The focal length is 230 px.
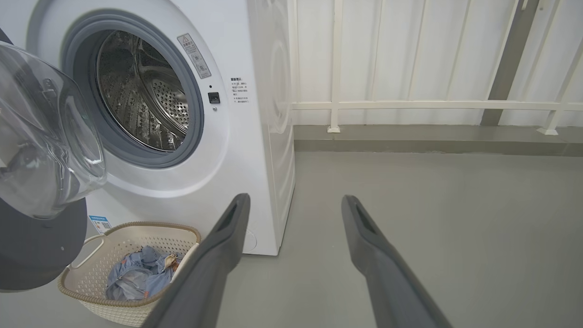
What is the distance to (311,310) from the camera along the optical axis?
52.7 centimetres

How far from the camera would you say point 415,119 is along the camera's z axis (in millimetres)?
1294

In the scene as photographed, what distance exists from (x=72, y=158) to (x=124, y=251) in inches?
14.97

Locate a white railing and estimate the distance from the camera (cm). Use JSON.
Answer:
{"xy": [411, 105], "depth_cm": 116.3}

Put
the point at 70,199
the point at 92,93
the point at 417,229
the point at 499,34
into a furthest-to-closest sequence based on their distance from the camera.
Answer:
the point at 499,34
the point at 417,229
the point at 92,93
the point at 70,199

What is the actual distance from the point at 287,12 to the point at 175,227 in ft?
2.20

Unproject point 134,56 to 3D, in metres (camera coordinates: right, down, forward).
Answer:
(-0.445, -0.304, 0.638)

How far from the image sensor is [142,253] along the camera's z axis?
23.61 inches

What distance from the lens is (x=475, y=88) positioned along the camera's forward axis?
3.655 feet

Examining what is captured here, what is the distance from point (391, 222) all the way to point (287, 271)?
368mm

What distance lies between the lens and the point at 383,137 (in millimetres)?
1206

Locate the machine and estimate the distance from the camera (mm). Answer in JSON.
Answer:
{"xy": [251, 111], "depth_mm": 444}

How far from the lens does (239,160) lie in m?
0.50

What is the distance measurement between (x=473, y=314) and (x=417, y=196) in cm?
43.1

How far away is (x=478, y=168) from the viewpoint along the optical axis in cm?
99.7

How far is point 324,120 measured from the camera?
1.31 meters

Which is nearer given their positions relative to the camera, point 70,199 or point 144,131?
point 70,199

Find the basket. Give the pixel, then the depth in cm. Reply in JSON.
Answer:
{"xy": [127, 304], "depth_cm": 41.6}

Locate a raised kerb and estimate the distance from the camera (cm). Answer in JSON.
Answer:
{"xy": [435, 139], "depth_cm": 113.8}

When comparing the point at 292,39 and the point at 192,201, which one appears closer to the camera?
the point at 192,201

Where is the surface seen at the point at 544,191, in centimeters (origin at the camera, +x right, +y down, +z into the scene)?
(91.8, 10.1, 82.4)
